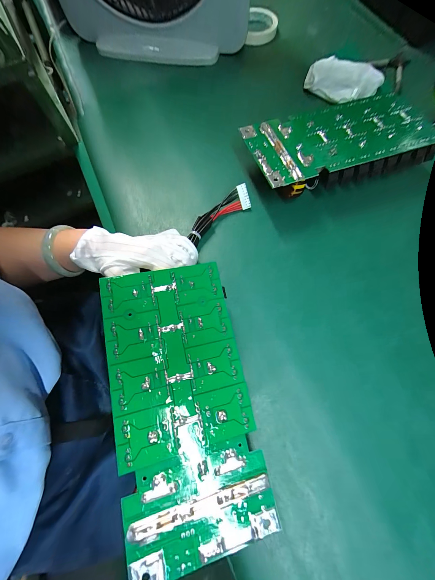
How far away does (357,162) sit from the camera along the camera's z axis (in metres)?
0.311

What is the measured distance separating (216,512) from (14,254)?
0.371 metres

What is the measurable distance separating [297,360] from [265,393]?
58mm

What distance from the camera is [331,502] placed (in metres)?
0.248

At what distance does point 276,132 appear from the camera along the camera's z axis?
0.340m

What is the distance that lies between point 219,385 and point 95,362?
0.236 m

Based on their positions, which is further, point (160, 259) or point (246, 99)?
point (246, 99)

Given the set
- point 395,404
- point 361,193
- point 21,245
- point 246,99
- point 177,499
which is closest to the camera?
point 177,499

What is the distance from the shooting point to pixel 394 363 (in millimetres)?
286

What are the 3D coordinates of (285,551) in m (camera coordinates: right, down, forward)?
(0.069, 0.267, 0.235)

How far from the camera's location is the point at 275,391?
0.283 m

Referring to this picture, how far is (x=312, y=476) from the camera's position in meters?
0.255

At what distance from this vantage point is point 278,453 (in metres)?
0.262

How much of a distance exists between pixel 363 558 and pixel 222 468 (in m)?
0.181

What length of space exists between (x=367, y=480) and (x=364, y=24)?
2.923 ft

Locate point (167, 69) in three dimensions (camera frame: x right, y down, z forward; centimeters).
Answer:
(-10.2, -45.5, 47.5)

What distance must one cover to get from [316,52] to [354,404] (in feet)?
2.532

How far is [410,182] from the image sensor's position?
13.64 inches

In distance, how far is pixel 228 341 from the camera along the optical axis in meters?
0.250

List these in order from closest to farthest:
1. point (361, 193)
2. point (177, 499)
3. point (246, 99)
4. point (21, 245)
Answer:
1. point (177, 499)
2. point (21, 245)
3. point (361, 193)
4. point (246, 99)

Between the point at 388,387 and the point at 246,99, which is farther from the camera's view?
the point at 246,99

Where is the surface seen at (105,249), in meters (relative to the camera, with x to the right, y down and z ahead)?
(-0.136, -0.049, 0.278)

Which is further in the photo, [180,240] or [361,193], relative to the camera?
[361,193]
